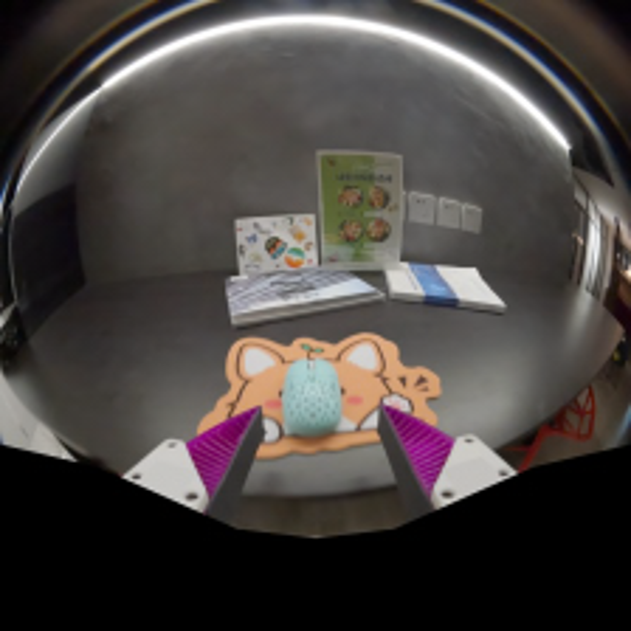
### Could you estimate the x, y, z coordinates of the book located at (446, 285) relative to the camera? I'd like them in centimetres, and the axes are x right, y down, z forward.
31.3, -6.9, 53.0

### How many centimetres is the pale teal mouse from the camera along each axis? The axes are x right, y down, z forward; give signed x, y, z.
-0.4, 7.8, 22.0

